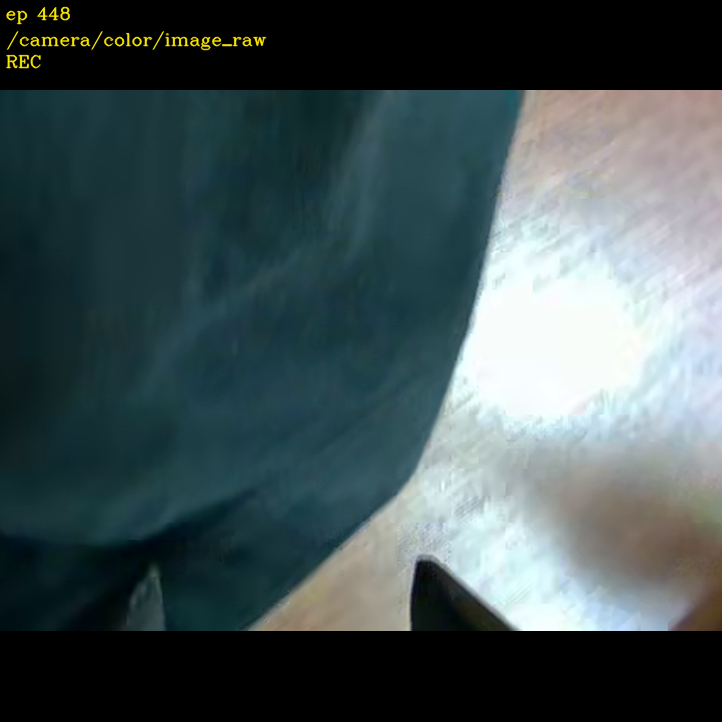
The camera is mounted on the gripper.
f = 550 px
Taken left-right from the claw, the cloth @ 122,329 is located 3.5 cm left.
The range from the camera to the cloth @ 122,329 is 11.5 cm.
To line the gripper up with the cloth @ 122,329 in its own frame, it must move 3.4 cm up.
